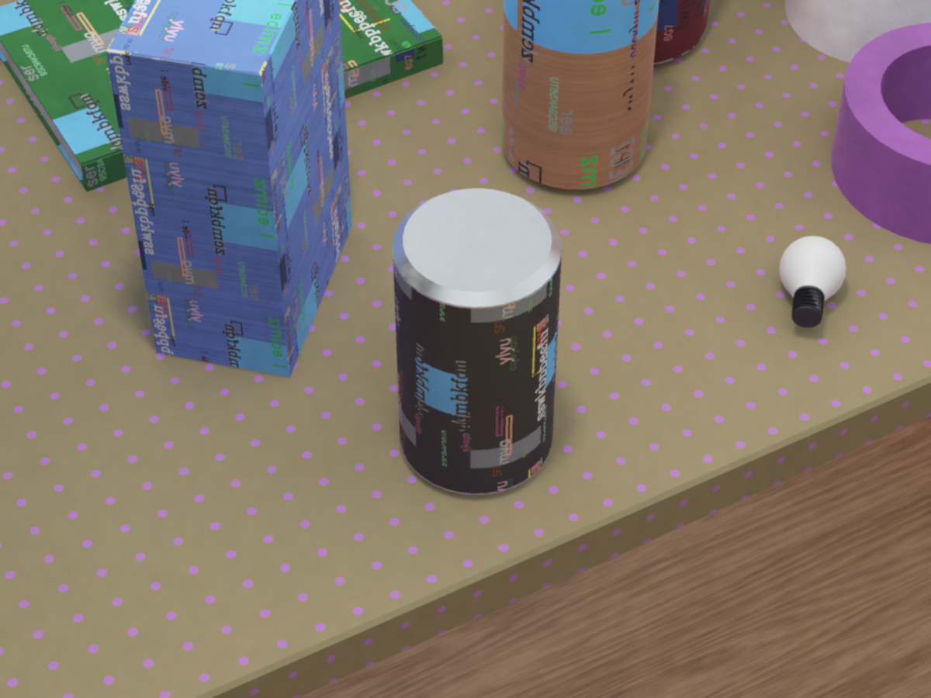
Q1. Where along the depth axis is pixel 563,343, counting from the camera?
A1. Roughly 90.4 centimetres.

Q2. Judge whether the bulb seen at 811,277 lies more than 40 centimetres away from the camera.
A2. Yes

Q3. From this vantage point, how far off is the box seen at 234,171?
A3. Around 80.3 centimetres.

